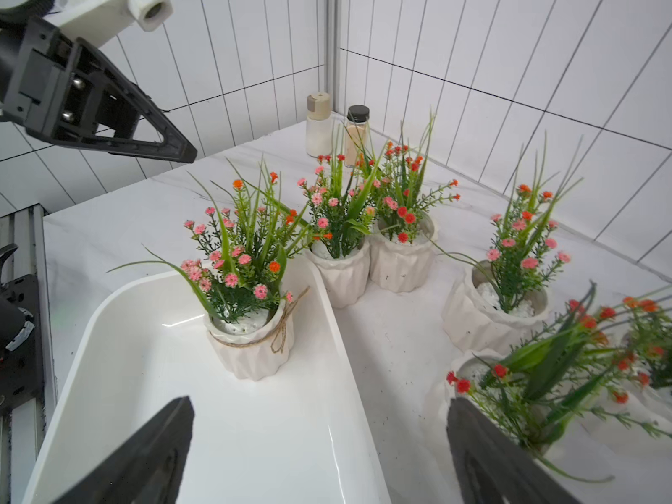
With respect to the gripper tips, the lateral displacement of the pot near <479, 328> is 167 millimeters to the right.
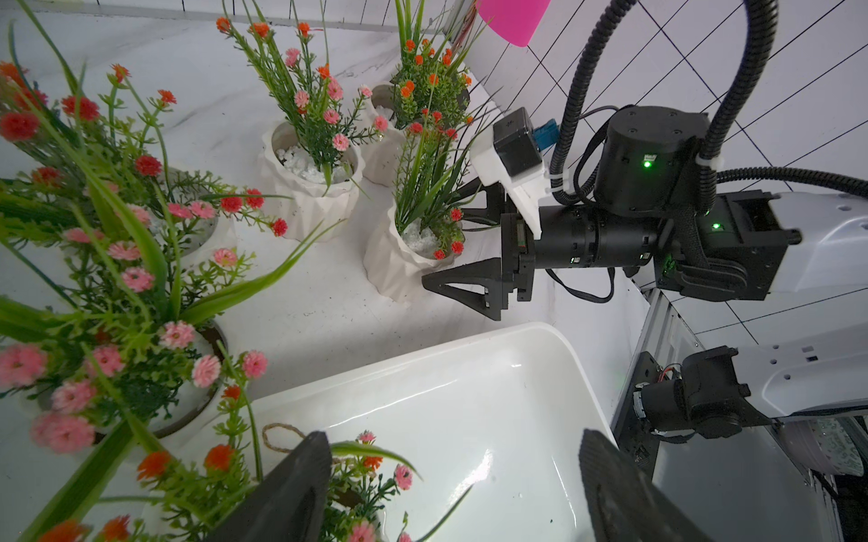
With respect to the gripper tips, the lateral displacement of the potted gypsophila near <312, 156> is 116 millimeters to the left.
